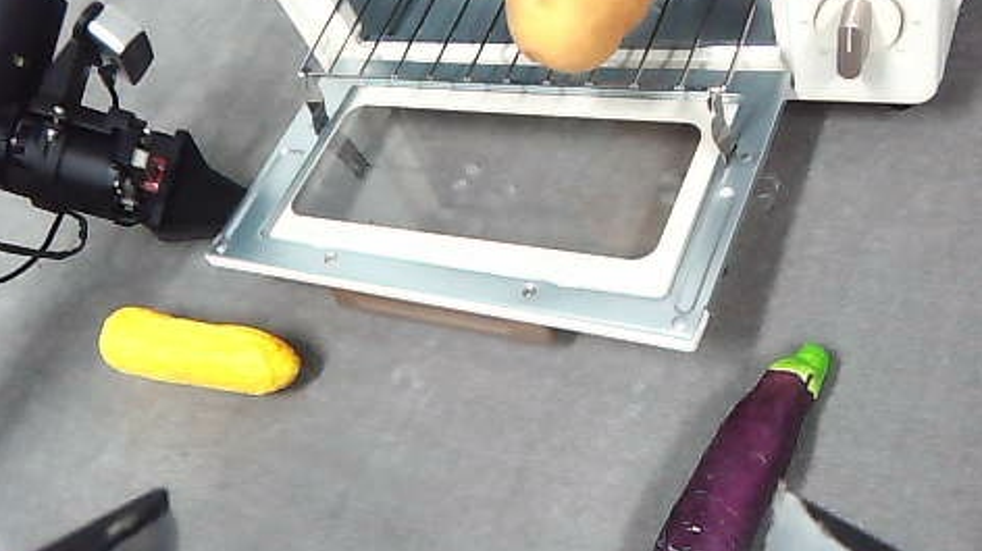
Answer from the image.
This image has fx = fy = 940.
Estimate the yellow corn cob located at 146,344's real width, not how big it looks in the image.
About 1.4 inches across.
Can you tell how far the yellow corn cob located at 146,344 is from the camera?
21.1 inches or so.
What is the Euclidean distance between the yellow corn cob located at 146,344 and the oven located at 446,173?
Approximately 8.0 inches.
